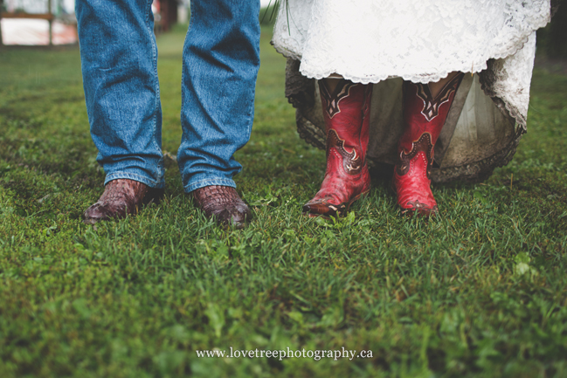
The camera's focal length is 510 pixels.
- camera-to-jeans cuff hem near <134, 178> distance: 4.9 ft
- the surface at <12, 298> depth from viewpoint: 3.5 ft
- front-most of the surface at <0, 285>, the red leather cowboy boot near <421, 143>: the surface at <0, 285>
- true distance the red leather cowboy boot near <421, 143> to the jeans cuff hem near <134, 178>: 2.9 ft
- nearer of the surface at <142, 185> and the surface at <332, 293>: the surface at <332, 293>
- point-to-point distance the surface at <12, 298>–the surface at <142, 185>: 1.7 ft
